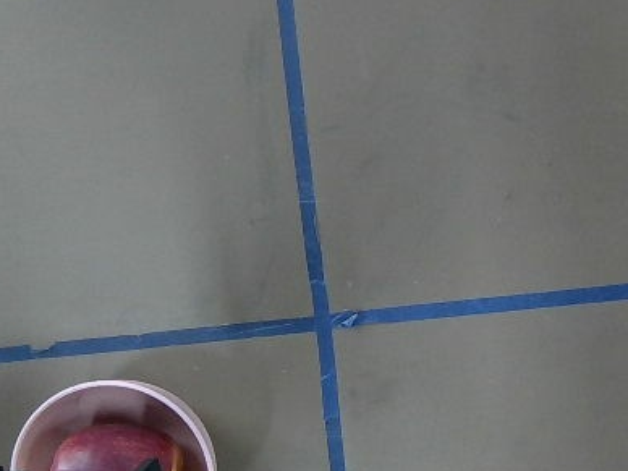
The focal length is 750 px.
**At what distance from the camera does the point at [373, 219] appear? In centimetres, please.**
46.6

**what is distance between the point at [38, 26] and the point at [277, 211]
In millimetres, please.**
185

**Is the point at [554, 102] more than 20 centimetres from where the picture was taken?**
Yes

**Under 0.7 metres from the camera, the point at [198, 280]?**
Yes

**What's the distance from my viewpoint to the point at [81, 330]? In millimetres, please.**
490

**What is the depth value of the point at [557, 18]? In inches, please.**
17.7

